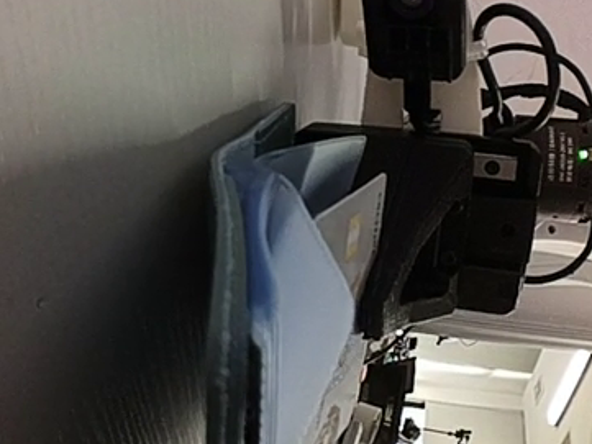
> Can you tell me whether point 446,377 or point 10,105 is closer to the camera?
Point 10,105
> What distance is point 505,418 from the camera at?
5.019 m
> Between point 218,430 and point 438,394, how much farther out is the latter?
5.323 m
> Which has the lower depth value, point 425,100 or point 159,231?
Point 159,231
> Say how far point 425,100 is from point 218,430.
0.169 m
